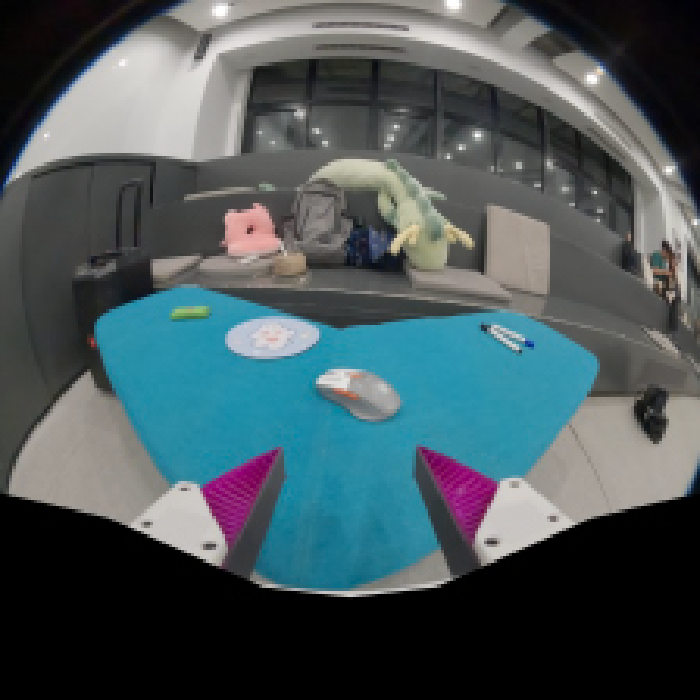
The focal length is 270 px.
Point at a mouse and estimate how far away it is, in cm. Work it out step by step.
Location: (367, 395)
Edges: (347, 410), (370, 373)
Size in pixels = sqrt((370 - 347)^2 + (410 - 373)^2) = 44 px
Physical size ≈ 5.9 cm
Depth = focal length * physical size / size in pixels = 270 * 5.9 / 44 = 36.2 cm
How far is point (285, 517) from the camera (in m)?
0.221
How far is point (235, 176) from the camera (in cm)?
165.2
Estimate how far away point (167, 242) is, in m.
1.382
